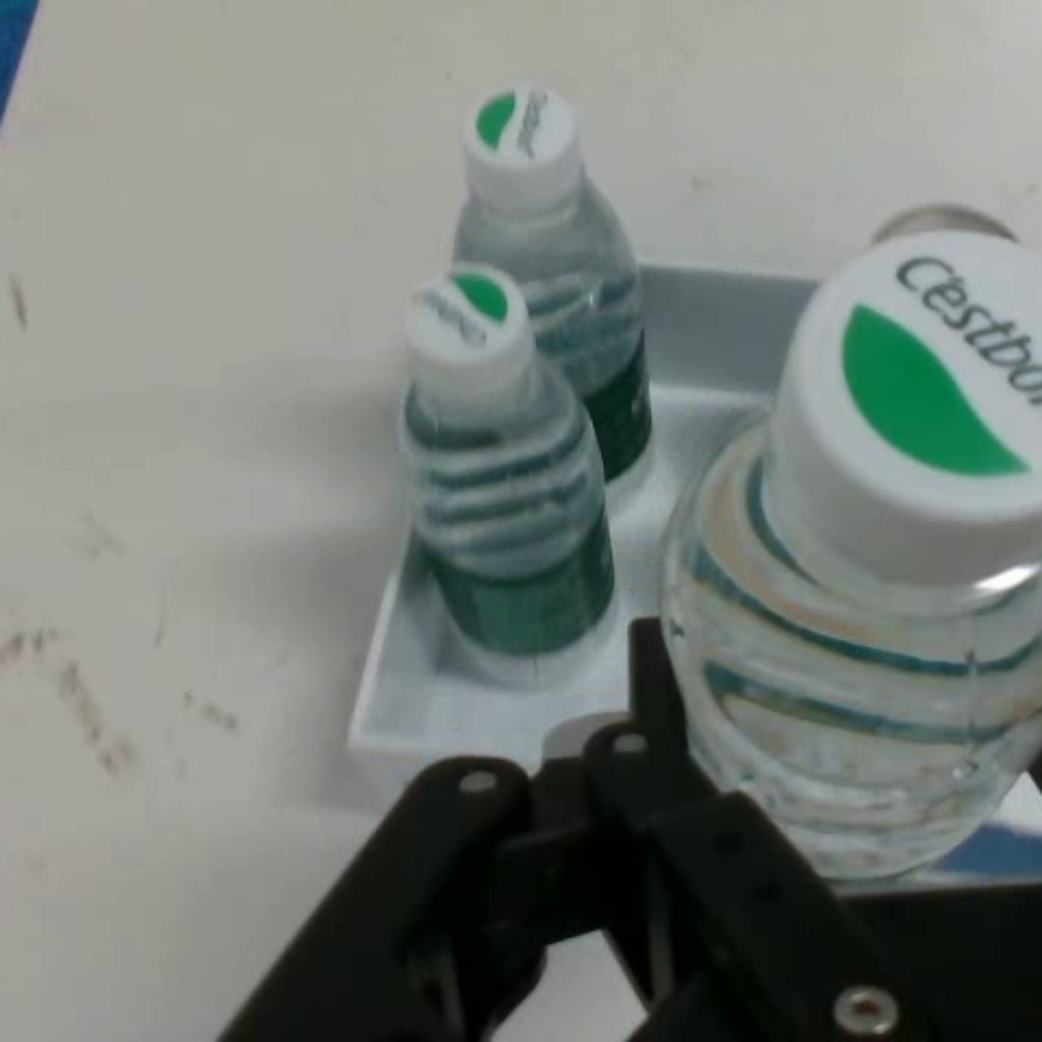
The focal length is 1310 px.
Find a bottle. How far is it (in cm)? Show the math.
Location: (504, 472)
Endpoints: (406, 487), (598, 462)
Size in pixels = √((598 − 406)² + (487 − 462)²) = 194 px
True size ≈ 5.5 cm
Depth = focal length × true size / size in pixels = 1310 × 5.5 / 194 = 37.1 cm
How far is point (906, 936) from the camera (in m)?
0.111
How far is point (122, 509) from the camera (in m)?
0.526
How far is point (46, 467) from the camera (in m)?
0.537
